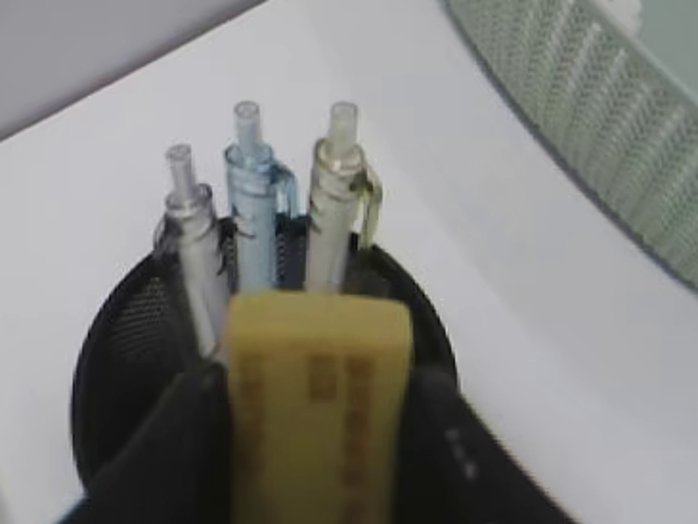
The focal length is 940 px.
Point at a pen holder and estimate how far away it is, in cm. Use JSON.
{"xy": [129, 368], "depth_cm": 21.1}
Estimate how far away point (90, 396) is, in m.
0.204
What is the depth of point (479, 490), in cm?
8.7
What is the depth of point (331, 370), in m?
0.102
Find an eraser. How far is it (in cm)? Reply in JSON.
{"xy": [314, 431], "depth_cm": 10.5}
